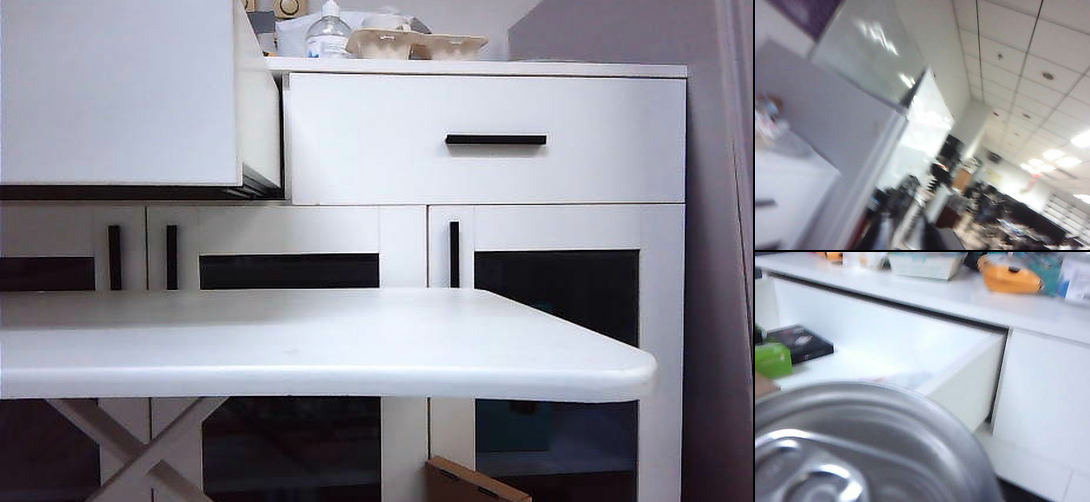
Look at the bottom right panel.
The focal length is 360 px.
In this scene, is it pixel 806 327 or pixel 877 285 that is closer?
pixel 877 285

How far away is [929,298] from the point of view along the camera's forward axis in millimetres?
578

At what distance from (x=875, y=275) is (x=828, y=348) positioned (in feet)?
0.563

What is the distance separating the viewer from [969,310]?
549 millimetres

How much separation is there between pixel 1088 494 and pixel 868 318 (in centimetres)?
45.8

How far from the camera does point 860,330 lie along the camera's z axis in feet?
2.263

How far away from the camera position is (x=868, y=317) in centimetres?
66.5

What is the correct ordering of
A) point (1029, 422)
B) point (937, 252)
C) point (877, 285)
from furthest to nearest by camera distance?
1. point (937, 252)
2. point (877, 285)
3. point (1029, 422)

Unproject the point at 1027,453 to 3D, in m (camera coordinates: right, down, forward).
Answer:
(0.164, 0.120, 0.585)

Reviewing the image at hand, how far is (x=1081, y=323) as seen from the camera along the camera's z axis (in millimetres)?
503

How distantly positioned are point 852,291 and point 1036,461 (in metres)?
0.449

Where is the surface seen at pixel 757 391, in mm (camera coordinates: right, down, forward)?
(-243, 22, 516)

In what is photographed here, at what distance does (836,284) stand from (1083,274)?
16.39 inches

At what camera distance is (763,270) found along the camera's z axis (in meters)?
0.778

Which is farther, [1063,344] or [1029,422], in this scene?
[1029,422]

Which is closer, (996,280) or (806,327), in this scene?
(996,280)

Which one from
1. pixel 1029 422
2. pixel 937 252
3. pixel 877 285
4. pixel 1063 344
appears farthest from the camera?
pixel 937 252

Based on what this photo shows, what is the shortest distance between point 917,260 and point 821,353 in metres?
0.257

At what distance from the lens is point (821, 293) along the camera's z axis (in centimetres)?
71.2

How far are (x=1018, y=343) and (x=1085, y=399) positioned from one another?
116 mm

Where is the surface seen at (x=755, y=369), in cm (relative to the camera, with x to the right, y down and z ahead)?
(-27.6, -1.2, 57.9)

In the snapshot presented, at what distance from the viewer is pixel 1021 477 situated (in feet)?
1.994

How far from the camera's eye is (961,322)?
0.584m
